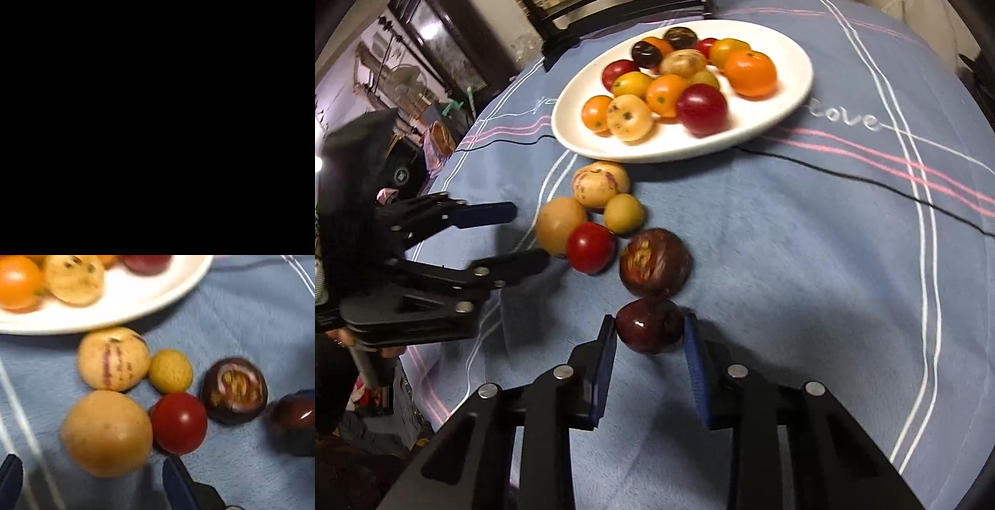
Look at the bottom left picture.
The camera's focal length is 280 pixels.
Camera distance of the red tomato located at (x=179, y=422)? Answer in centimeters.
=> 13.6 centimeters
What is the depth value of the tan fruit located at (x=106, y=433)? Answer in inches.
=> 4.8 inches
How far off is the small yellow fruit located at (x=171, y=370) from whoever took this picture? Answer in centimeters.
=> 15.4 centimeters
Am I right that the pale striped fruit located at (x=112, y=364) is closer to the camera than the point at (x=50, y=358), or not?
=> yes
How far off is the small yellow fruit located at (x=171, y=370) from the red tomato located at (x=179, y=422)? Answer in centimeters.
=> 3.2 centimeters
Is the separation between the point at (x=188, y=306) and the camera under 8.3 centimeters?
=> no
